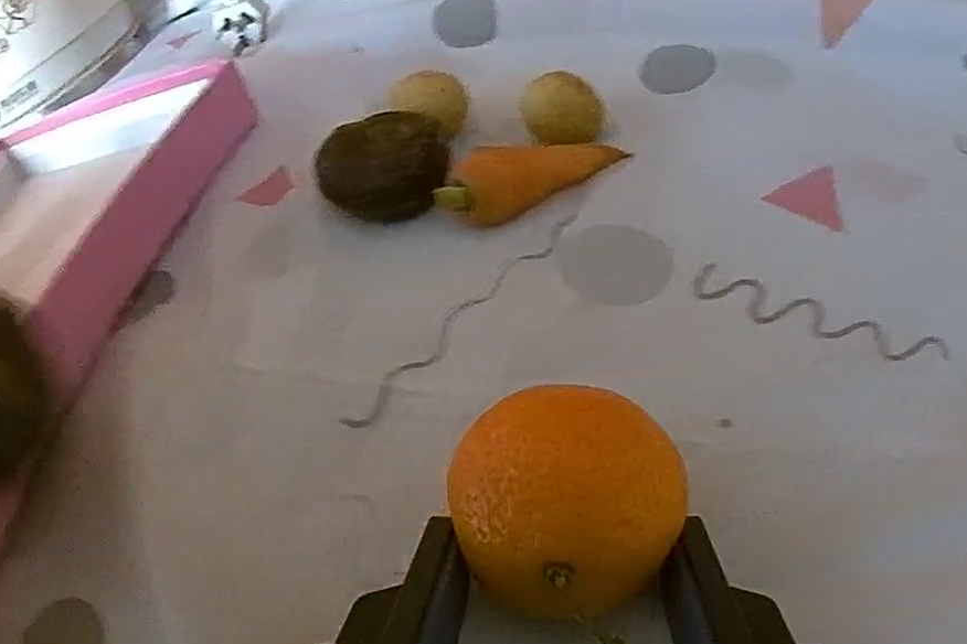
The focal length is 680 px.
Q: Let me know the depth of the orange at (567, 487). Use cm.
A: 10.2 cm
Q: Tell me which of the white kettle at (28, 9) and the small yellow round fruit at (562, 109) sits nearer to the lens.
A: The small yellow round fruit
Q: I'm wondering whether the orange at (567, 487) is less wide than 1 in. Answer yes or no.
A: No
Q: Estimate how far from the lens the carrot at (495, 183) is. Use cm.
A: 19.2 cm
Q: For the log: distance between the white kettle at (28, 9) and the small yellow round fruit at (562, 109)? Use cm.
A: 39.3 cm
